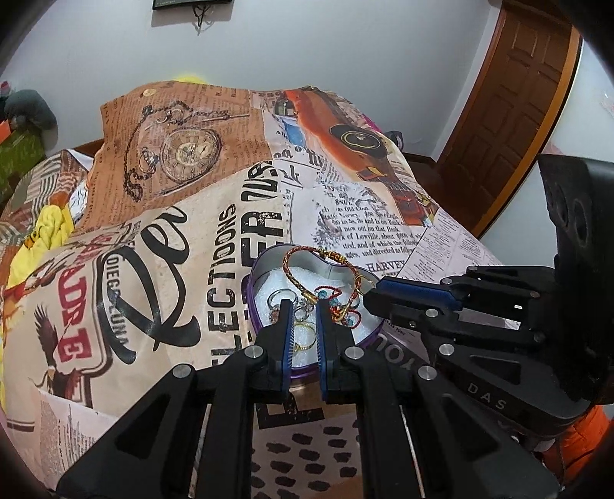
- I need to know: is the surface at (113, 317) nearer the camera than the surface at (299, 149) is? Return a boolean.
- true
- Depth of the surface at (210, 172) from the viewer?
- The camera is separated from the surface at (210, 172) by 37.8 centimeters.
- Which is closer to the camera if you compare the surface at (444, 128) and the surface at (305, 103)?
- Between the surface at (444, 128) and the surface at (305, 103), the lens is nearest to the surface at (305, 103).
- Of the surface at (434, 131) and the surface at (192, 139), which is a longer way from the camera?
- Between the surface at (434, 131) and the surface at (192, 139), the greater distance from the camera belongs to the surface at (434, 131).
